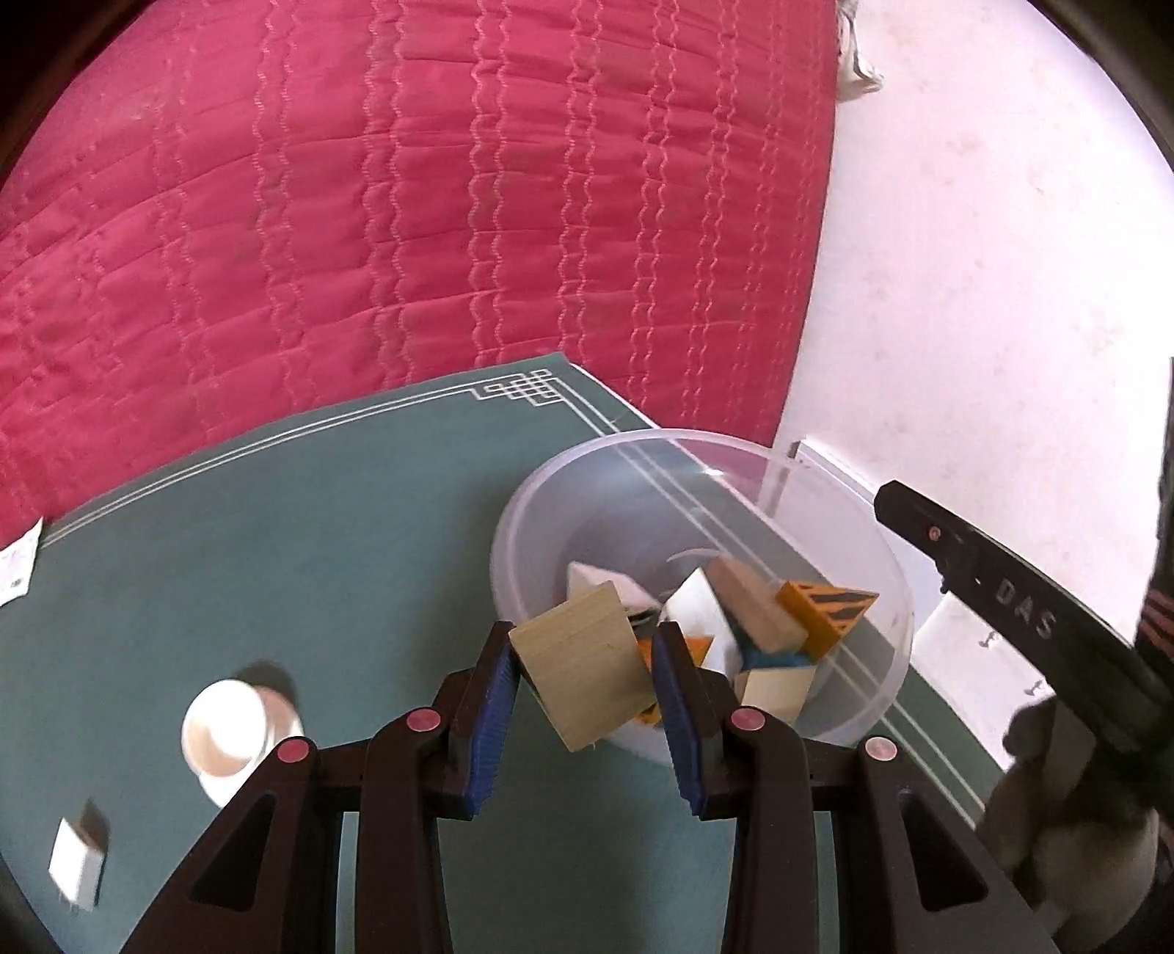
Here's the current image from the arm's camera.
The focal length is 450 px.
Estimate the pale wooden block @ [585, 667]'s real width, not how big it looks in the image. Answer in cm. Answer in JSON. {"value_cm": 2.9}
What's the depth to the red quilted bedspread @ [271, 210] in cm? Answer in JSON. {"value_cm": 24.5}
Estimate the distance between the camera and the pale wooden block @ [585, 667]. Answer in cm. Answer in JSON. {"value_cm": 10.8}
